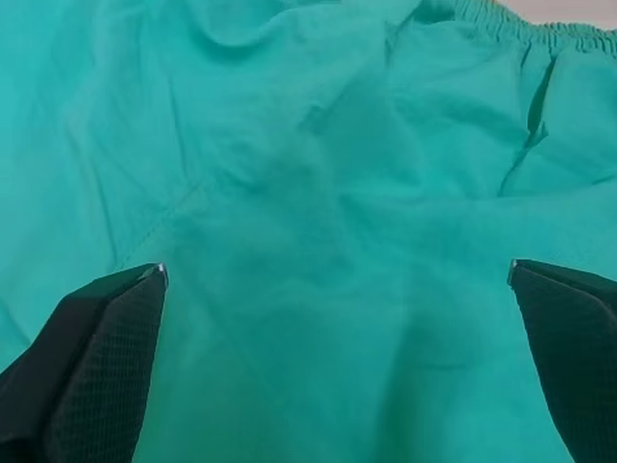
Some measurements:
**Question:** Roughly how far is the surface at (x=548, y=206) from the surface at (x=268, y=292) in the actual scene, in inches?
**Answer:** Straight line: 3.9 inches.

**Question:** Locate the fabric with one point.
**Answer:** (x=313, y=179)

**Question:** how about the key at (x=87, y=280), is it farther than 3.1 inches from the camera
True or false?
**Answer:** No key in view, so I can't say.

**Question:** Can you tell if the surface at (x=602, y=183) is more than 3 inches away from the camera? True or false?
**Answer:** True.

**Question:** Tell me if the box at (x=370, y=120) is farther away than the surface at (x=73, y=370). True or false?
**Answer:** The camera can't see the box from here.

